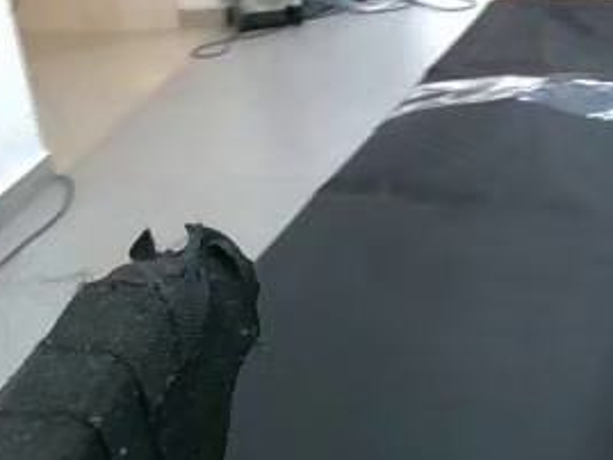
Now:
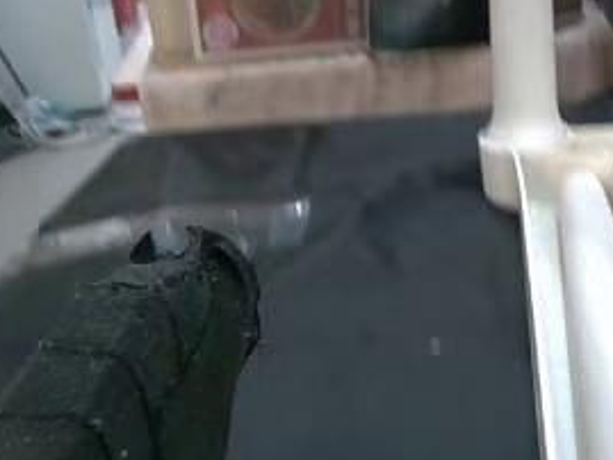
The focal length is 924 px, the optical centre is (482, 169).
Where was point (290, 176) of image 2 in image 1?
out of view
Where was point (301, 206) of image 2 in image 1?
out of view
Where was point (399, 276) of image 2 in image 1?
out of view
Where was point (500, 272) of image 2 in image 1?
out of view
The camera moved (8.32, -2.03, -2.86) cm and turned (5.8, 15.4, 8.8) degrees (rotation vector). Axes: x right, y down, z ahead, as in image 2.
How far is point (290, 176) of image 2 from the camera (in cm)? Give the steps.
Same point in image 1: out of view, so can't triangulate
Depth ≈ 59.0 cm
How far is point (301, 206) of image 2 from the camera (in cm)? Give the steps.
Same point in image 1: out of view, so can't triangulate
Depth ≈ 53.7 cm
